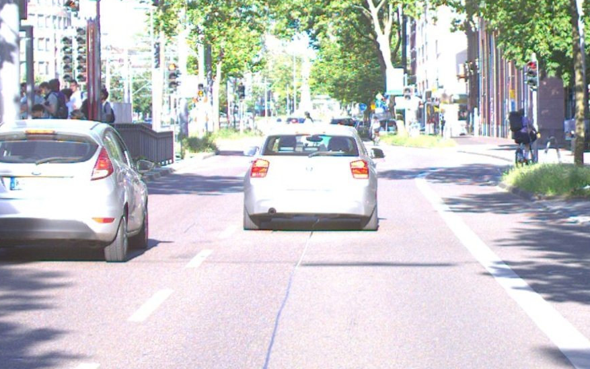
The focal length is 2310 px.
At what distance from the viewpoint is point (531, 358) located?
14.9m

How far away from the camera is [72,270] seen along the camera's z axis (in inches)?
871

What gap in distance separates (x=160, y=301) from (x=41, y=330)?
111 inches

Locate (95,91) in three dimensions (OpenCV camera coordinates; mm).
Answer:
(-4660, -2151, 53967)

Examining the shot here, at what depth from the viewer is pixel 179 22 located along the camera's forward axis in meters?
78.4

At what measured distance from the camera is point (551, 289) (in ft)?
66.9

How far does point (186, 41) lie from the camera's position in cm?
7838

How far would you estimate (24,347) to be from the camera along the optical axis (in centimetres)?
1509

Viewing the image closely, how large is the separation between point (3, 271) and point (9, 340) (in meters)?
6.78

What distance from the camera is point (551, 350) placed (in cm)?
1506

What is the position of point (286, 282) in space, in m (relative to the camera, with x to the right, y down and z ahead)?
(-0.07, 0.88, 20.87)

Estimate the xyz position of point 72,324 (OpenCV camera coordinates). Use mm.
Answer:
(-1610, 1003, 16785)

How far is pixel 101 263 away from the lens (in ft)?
76.5

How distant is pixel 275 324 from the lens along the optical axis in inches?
670

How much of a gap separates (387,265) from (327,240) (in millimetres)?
4545

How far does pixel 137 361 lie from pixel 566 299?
19.6ft
